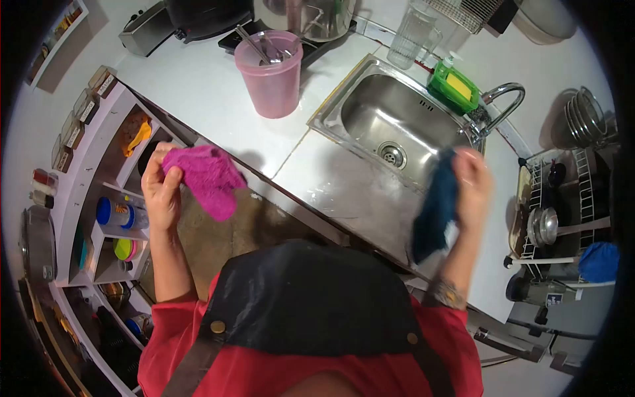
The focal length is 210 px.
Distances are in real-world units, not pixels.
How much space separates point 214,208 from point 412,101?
0.62 meters

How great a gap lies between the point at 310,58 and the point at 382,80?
20.9 cm

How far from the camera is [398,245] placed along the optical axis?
399 millimetres

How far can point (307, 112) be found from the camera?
0.44m

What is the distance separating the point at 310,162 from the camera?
0.42 meters

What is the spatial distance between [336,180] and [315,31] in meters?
0.42

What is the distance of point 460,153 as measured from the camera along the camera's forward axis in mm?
204

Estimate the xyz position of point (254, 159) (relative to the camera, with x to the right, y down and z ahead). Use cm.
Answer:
(-12.9, -8.4, 41.3)

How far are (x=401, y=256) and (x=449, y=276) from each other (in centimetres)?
14.5

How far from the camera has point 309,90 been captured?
1.479ft

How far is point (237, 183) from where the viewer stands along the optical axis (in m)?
0.27

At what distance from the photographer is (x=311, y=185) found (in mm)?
406

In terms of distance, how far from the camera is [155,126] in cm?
81.8

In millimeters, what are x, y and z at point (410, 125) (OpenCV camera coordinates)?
(336, -259, 630)

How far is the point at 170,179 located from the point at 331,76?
46.0 cm

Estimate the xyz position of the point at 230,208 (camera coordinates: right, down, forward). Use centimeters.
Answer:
(-12.3, 1.4, 28.1)

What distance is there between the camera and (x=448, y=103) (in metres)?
0.47
